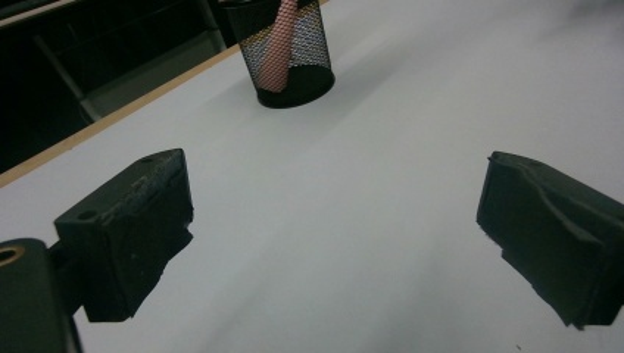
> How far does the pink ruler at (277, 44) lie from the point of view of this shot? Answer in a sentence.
The pink ruler at (277, 44) sits about 279 mm away.
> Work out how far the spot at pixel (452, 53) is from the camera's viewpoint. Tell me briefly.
Depth: 326 mm.
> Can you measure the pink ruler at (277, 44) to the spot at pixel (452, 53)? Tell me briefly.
Just about 181 mm.
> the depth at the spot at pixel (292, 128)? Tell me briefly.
283 mm from the camera.
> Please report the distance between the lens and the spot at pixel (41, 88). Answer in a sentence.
The camera is 1276 mm from the spot at pixel (41, 88).
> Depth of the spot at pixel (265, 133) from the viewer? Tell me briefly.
About 287 mm from the camera.
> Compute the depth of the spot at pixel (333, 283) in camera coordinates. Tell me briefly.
Maybe 162 mm.
